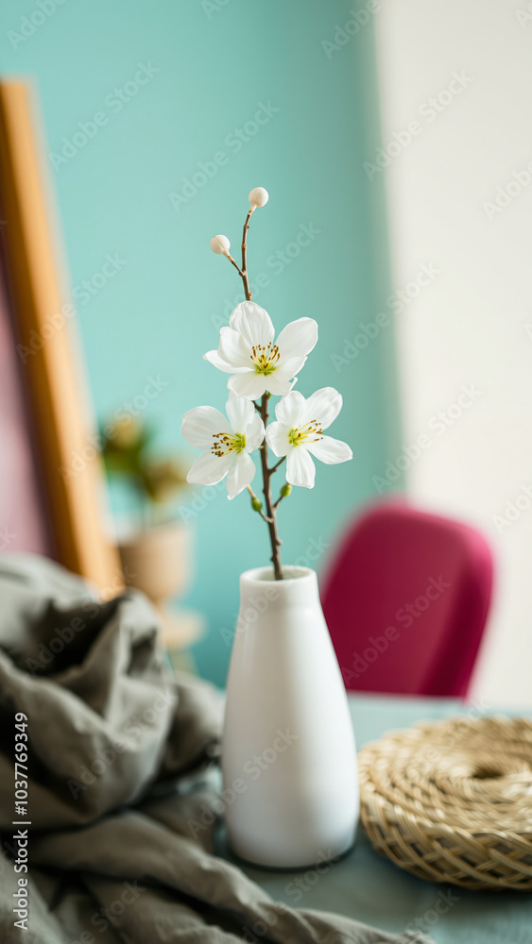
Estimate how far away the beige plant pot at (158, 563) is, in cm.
193.8
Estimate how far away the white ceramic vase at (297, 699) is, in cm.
65.4
